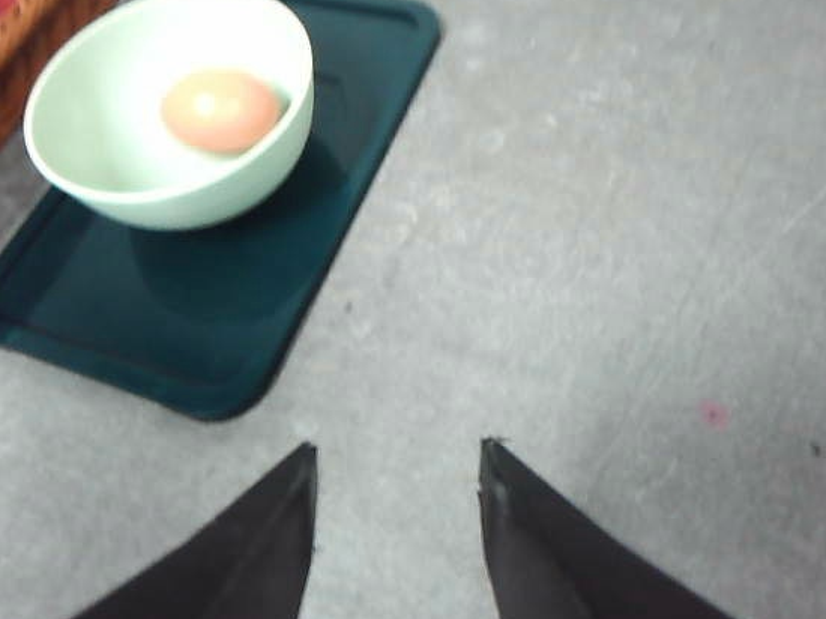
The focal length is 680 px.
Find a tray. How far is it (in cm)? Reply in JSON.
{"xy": [180, 317], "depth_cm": 31.7}
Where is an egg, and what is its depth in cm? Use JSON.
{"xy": [218, 110], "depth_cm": 32.6}
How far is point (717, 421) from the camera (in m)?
0.267
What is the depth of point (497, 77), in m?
0.370
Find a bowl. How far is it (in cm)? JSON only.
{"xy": [101, 144], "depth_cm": 33.7}
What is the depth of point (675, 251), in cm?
30.5
